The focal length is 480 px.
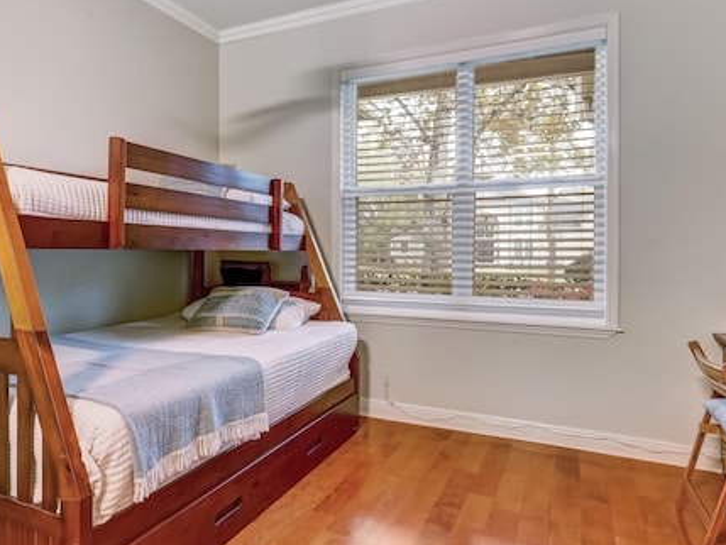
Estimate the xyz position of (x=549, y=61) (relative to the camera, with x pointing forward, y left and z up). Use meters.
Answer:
(2.62, -1.03, 1.17)

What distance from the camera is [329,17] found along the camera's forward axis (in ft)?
10.0

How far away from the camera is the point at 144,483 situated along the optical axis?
1.35 meters

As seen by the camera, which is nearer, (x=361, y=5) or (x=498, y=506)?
(x=498, y=506)

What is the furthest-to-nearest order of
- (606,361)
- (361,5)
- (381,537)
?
(361,5)
(606,361)
(381,537)

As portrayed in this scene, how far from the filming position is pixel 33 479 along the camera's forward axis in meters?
1.30

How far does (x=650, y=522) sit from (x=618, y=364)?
797 millimetres

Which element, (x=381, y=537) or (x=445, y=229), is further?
(x=445, y=229)

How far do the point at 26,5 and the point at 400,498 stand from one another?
2839mm

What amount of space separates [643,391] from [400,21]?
249cm

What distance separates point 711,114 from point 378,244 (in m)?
1.86

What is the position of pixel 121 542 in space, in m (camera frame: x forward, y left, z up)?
(1.34, 0.67, -0.74)

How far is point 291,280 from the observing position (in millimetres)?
3247

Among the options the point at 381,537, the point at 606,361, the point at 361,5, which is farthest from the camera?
the point at 361,5

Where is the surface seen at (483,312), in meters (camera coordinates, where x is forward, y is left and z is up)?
(2.80, -0.70, -0.23)

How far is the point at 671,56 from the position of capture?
231 cm

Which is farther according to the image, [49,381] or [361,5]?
[361,5]

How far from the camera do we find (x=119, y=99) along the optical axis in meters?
2.72

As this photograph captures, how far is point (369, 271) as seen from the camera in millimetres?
3118

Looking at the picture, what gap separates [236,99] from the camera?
339 cm

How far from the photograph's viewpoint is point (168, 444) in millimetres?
1448

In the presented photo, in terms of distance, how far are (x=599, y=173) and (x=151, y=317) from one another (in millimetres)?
2760

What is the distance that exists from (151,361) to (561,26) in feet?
8.47
